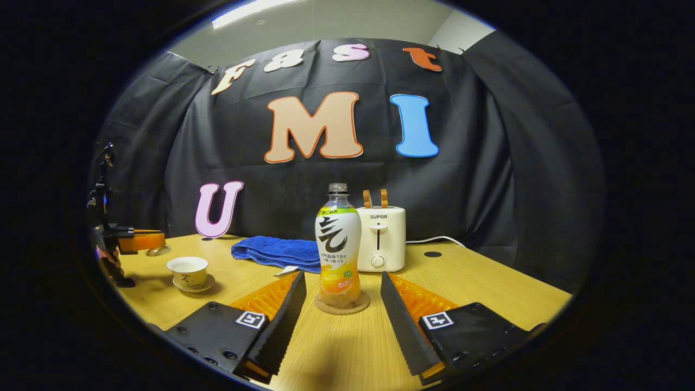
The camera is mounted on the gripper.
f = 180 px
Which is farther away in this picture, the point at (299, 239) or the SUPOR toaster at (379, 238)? the point at (299, 239)
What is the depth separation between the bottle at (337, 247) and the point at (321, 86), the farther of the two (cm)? 40.5 centimeters
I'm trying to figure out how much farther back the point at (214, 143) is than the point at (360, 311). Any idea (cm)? 48.6 centimeters
